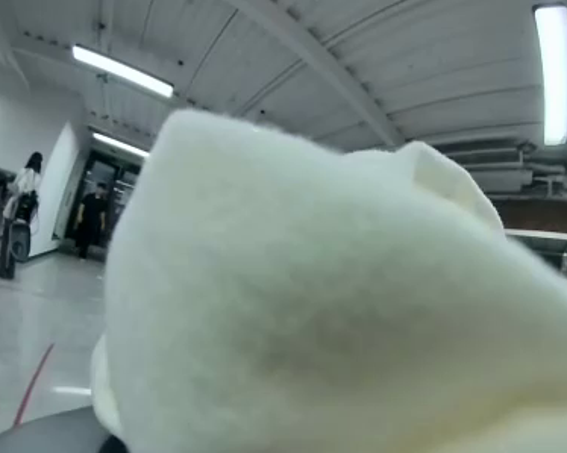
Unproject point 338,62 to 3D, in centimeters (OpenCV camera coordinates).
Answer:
(45.0, -151.2, 187.5)

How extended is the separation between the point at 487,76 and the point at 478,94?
0.23m

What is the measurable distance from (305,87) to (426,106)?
50.60 inches

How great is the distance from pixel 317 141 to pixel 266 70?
1322mm

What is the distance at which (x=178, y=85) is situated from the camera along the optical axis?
2.79 m

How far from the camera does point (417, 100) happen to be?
77.43 inches

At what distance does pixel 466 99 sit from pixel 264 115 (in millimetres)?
2410

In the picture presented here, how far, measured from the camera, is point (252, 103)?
114.11 inches

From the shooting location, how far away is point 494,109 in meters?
1.56

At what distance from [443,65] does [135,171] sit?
6.70 meters

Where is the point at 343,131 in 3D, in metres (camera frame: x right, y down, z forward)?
(0.752, -1.274, 2.892)

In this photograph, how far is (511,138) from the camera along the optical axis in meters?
1.65

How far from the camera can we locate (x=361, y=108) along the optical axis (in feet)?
6.98

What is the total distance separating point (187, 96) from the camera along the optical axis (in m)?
3.00

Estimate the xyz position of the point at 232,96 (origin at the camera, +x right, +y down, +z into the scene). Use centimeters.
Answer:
(-67.1, -166.7, 281.9)

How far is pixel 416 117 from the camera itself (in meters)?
2.19

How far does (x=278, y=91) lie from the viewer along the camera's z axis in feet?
8.38

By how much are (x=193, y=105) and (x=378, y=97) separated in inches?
98.82
